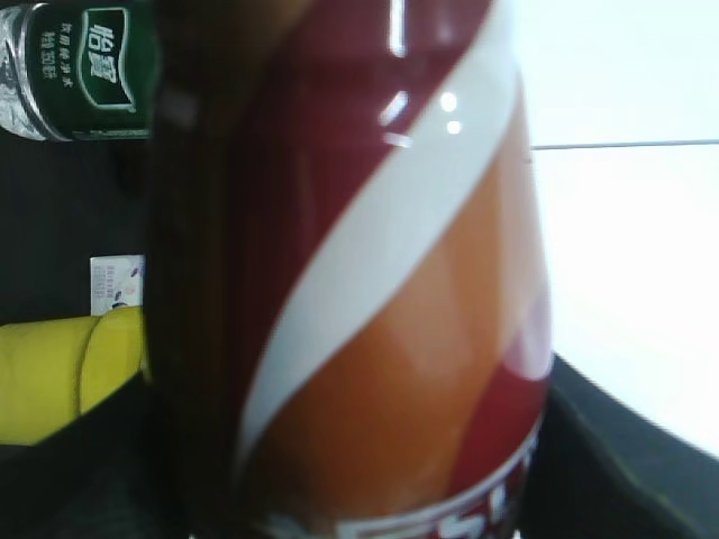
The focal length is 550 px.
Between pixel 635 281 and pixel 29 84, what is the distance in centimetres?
40.7

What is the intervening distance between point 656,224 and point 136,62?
37.8 cm

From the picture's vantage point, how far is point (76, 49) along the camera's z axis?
0.218 metres

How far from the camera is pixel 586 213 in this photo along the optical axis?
16.74 inches

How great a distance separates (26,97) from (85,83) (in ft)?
0.087

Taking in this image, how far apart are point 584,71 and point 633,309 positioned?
18.3 cm

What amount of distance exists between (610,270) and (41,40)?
1.286ft

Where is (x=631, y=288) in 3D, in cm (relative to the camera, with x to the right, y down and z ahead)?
(20.6, 3.0, 42.5)

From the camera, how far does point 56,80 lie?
220 mm

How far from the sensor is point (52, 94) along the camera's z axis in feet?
0.728

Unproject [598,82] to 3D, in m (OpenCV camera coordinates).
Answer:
(0.175, -0.123, 0.411)

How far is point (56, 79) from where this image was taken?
0.721 feet

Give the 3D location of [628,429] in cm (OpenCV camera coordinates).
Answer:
(3.4, 2.3, 7.1)

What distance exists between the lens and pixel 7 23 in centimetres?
22.4

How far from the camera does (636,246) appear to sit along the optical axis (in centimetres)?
42.4

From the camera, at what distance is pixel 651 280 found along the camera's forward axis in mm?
424

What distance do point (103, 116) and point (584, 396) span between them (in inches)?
8.39

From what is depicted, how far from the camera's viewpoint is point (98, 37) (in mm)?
218
